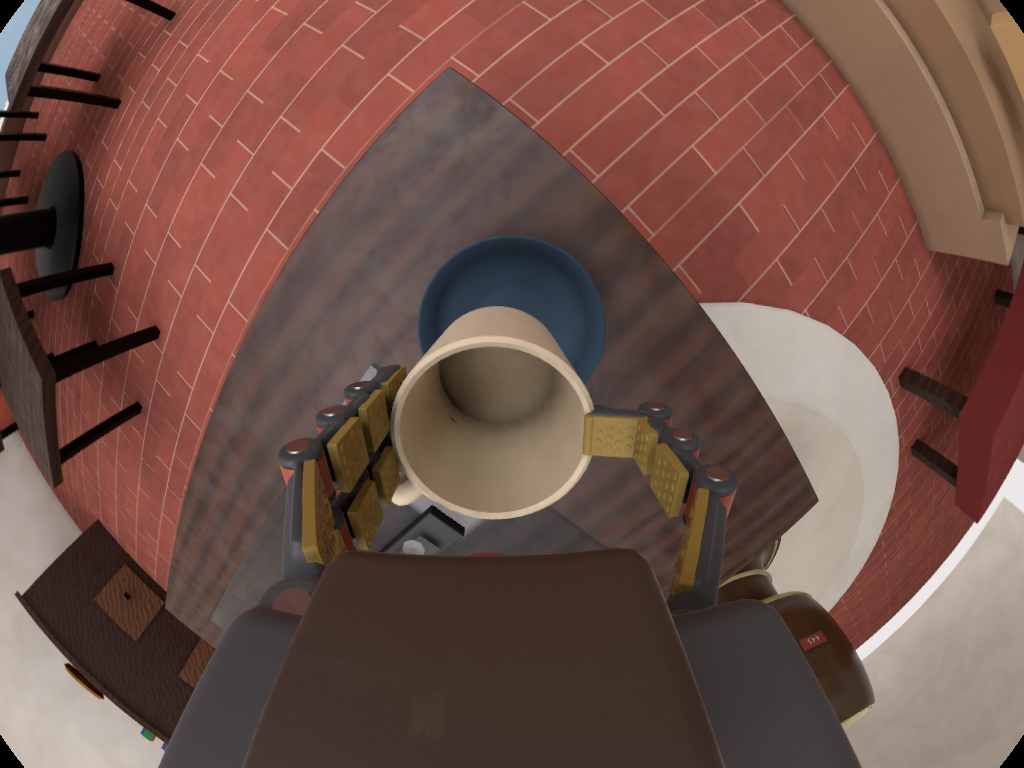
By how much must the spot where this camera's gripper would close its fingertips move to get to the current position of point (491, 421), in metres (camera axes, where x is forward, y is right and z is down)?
(0.079, -0.010, 0.010)

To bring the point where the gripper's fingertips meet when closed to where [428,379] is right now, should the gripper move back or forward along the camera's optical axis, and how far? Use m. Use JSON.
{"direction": "forward", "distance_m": 0.035}

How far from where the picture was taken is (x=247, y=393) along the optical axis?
36.0cm

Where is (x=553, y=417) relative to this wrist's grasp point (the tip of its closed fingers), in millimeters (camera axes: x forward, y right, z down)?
(46, 27, 4)

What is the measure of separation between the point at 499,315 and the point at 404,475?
0.337ft

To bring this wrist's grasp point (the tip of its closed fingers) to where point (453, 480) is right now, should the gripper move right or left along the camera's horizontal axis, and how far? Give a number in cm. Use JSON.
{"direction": "left", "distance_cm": 2.6}

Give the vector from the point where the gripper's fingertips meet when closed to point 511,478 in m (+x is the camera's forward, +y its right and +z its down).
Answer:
(0.021, 0.003, 0.034)

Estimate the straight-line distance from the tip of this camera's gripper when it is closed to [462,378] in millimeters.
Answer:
76

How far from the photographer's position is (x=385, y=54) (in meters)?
0.602

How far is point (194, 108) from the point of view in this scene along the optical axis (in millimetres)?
595

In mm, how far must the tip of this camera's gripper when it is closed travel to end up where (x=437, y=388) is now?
74

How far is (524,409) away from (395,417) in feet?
0.370

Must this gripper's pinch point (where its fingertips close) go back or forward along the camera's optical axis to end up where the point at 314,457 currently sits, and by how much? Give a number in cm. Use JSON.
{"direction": "back", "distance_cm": 7.3}

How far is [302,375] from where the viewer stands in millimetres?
352

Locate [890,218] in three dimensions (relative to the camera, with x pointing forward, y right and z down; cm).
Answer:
(67.4, 122.6, -53.6)

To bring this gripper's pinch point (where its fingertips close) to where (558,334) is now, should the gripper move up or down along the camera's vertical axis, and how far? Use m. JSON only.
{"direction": "up", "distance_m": 0.058}

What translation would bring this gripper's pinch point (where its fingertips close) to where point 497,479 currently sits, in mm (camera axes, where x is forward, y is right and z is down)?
(22, -4, 35)

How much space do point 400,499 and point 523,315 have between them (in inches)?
4.67

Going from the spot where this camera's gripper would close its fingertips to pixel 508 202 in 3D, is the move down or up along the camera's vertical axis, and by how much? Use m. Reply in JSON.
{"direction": "up", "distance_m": 0.171}

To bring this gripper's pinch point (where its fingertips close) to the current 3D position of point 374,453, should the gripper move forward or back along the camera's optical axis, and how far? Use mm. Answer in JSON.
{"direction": "back", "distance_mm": 22}
